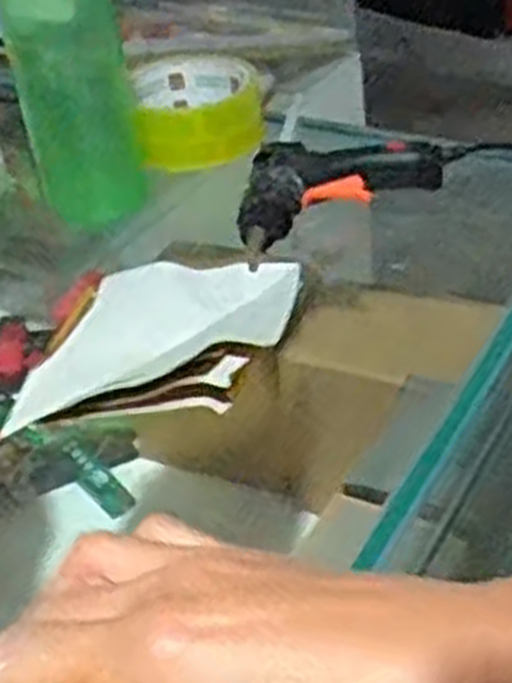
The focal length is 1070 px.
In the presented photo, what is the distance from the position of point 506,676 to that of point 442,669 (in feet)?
0.05

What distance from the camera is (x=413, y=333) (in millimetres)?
650

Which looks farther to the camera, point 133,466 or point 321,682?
point 133,466

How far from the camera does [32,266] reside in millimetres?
986

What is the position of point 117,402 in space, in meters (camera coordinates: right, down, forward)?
(-0.058, 0.025, 0.450)

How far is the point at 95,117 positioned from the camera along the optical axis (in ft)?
1.97

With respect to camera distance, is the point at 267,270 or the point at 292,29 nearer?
the point at 267,270

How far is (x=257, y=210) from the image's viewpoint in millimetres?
545

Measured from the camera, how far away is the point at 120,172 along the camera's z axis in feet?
2.06

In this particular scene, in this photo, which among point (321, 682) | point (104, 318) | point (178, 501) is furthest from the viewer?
point (178, 501)

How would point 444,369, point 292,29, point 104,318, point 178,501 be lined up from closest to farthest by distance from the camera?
point 104,318, point 444,369, point 178,501, point 292,29

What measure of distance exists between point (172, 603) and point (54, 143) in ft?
1.25

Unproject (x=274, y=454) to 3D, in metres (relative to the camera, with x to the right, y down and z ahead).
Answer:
(0.012, 0.074, 0.712)

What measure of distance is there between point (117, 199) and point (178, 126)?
0.06 m

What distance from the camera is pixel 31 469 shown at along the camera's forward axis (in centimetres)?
76.1

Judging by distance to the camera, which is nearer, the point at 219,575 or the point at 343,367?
the point at 219,575

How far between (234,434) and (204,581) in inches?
17.10

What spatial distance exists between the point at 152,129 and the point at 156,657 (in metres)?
0.41

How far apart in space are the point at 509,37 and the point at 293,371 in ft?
7.58

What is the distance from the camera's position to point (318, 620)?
26.8 centimetres

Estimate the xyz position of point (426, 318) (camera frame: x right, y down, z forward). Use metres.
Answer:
(0.106, -0.014, 0.663)

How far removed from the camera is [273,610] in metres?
0.27

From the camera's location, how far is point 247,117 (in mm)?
640
